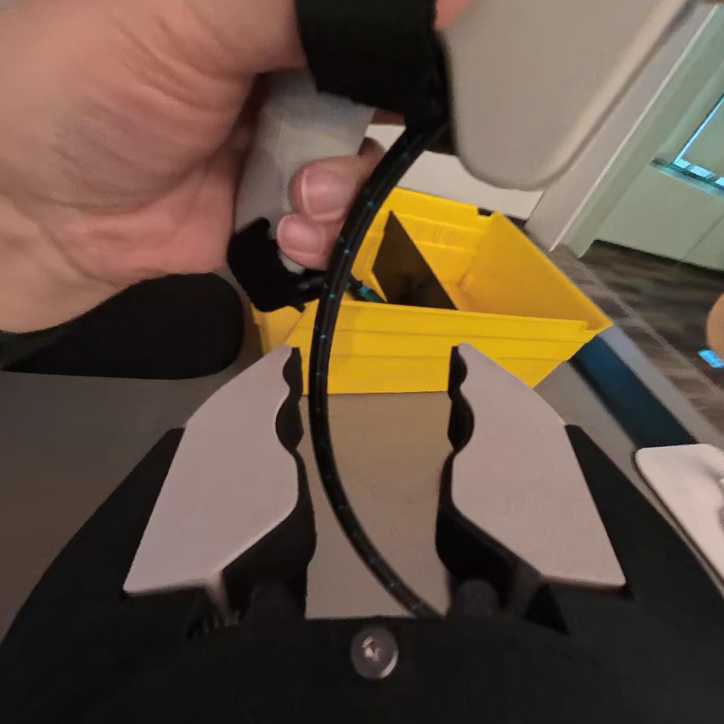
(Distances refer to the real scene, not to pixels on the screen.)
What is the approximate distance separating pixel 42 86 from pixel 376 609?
248 mm

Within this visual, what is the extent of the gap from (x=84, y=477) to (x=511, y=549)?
0.806ft

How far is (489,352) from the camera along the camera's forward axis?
33.8 cm

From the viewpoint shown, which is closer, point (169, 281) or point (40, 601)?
point (40, 601)

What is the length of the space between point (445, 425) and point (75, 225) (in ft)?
0.970

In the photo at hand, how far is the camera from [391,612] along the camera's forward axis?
0.224 metres

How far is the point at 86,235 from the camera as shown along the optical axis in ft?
0.344

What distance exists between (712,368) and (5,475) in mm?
3416

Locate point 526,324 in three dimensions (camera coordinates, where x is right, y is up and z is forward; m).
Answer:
(0.134, 0.030, 0.318)

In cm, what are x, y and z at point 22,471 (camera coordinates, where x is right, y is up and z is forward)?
(-18.0, -5.9, 22.4)

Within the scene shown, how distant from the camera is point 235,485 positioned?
0.079 metres

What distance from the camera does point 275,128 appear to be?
0.331 ft

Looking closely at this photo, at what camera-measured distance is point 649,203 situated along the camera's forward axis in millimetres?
3659

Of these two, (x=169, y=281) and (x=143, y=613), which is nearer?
(x=143, y=613)

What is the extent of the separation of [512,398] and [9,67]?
12.3 centimetres

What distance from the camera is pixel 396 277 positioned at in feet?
1.395

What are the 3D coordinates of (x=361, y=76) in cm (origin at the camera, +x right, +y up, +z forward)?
(0.0, 4.8, 6.9)

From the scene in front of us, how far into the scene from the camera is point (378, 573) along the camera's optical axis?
0.141 metres

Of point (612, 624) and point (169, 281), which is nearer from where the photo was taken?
point (612, 624)

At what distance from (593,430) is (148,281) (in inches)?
17.26

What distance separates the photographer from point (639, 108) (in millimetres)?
2602
